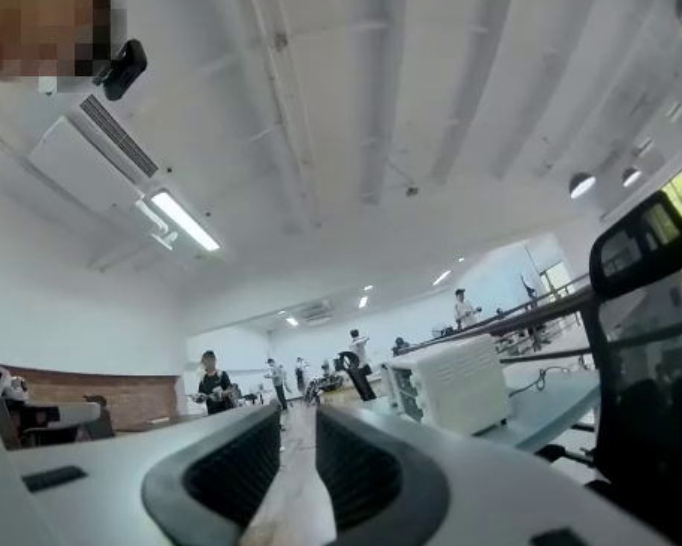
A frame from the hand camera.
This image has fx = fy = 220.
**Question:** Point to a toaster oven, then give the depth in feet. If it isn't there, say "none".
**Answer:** 462,382, 1.8 ft

